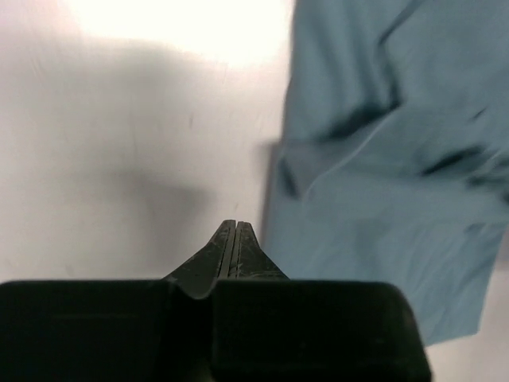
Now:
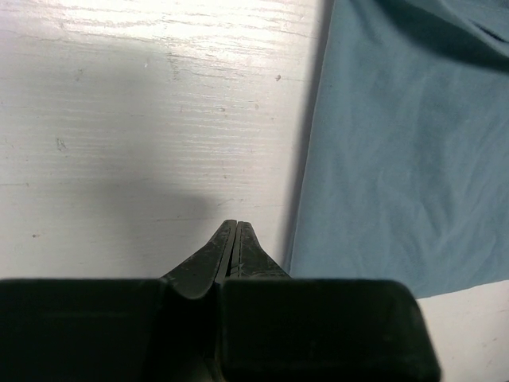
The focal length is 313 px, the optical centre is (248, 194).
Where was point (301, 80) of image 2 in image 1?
[255, 205]
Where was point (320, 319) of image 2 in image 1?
on the gripper
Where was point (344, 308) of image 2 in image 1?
on the gripper
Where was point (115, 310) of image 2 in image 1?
on the gripper
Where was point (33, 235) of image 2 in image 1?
hidden
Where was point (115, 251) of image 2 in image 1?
hidden
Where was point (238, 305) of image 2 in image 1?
on the gripper
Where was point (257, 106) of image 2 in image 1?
hidden
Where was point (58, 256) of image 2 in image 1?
hidden
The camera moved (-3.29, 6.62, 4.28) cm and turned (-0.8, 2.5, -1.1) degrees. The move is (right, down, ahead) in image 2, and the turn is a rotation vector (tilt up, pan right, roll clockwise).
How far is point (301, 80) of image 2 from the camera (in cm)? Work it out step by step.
In image 1: (255, 205)
Lens distortion: small
Without the rotation = (255, 205) rotated by (0.8, -2.5, 1.1) degrees = (241, 201)
Parallax in y = 201 - 80 = 121 px
Pixels from centre = 201 - 194 = 7 px
Depth = (focal length * move down - pixels from centre * move ahead) / parallax = (313 * 6.62 - 7 * 4.28) / 121 = (2072.06 - 29.96) / 121 = 2042.1 / 121 = 16.9 cm
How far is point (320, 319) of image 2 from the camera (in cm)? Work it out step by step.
In image 1: it moves with the camera, so can't triangulate
Depth by eye ~ 3.2 cm
